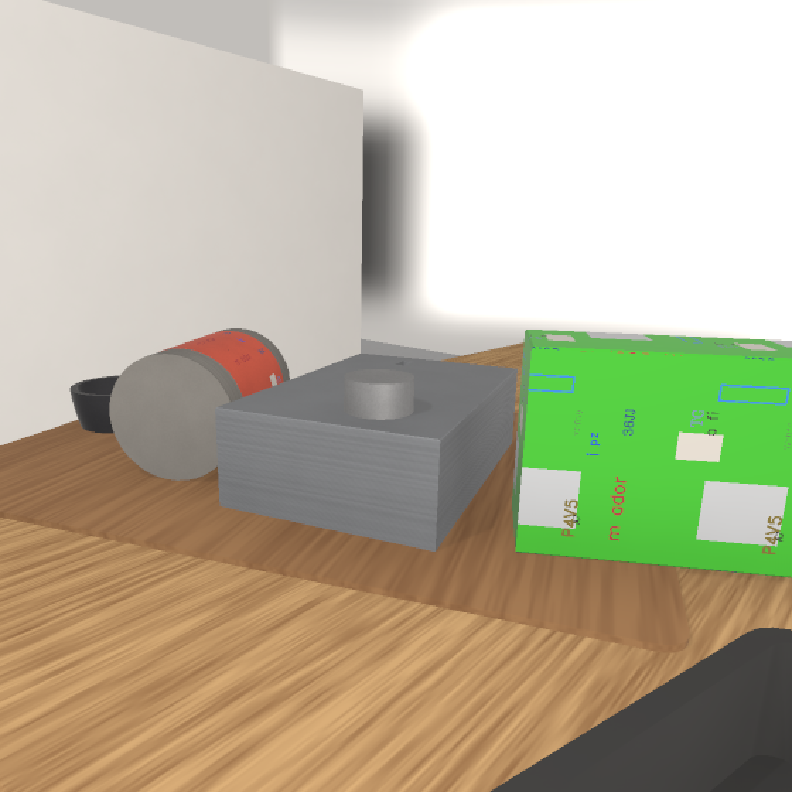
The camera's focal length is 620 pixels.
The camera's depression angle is 14 degrees.
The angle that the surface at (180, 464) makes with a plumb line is 0 degrees.
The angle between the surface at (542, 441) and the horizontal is 90 degrees.
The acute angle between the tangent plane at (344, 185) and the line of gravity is 0 degrees.
